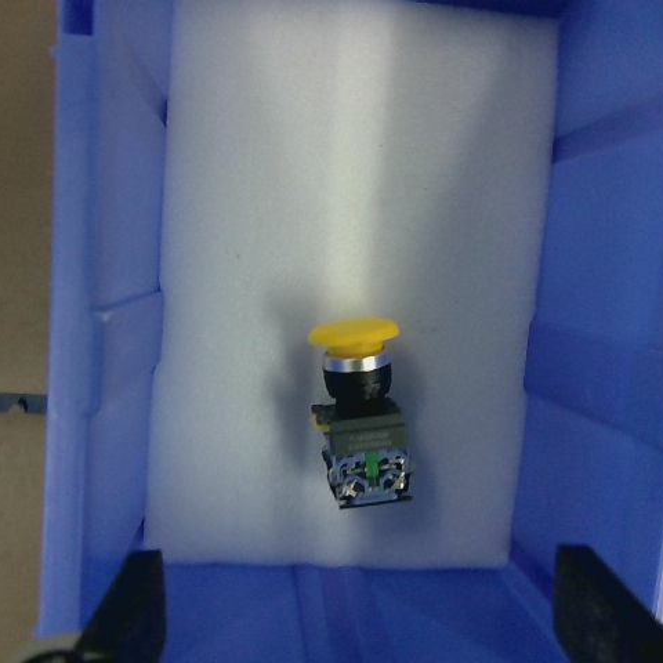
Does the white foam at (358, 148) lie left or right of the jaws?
right
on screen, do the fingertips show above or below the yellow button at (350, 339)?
below
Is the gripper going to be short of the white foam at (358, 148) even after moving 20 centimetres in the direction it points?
nope
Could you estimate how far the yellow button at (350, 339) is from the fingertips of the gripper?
116 millimetres
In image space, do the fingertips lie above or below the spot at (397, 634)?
above
